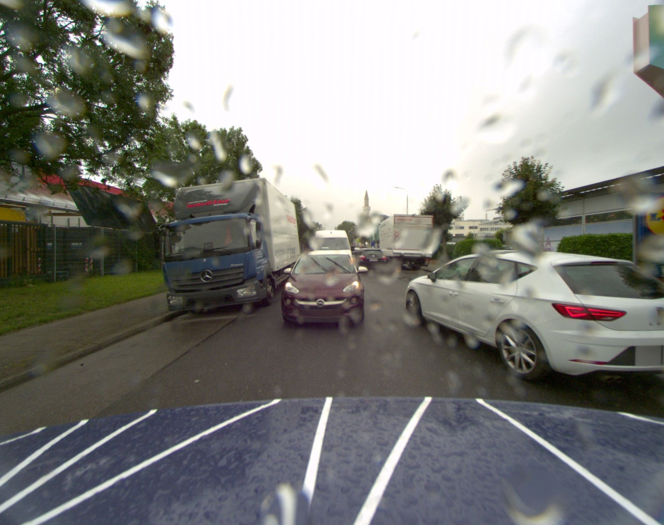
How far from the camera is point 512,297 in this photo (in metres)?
3.45

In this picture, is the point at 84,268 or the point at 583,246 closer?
the point at 583,246

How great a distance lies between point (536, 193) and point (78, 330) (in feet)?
64.8

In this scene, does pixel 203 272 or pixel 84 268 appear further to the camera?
pixel 84 268

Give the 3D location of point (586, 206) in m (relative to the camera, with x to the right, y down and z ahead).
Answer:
(16.53, -3.64, 19.07)

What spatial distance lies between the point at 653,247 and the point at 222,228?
12.7m

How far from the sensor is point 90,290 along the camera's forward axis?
36.1 ft

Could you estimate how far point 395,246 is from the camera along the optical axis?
1916 centimetres

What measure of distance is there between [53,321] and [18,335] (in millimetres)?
1010

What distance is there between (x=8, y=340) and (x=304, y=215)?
4589 centimetres

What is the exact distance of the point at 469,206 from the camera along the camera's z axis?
90.5ft

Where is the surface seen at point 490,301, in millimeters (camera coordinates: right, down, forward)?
(2010, 483, 3756)

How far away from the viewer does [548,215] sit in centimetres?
1570

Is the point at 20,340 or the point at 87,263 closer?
the point at 20,340

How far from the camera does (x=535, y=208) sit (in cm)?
1543

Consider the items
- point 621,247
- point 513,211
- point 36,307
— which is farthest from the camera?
point 513,211

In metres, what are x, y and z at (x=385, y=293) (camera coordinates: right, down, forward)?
(1.92, 1.09, 10.56)

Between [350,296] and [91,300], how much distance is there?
29.0 feet

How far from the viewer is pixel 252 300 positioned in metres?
6.94

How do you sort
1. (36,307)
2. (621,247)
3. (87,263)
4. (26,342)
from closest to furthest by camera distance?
(26,342) < (36,307) < (621,247) < (87,263)

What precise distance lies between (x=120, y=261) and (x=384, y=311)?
15410 mm

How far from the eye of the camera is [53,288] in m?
11.1

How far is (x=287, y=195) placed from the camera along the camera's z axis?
135 feet
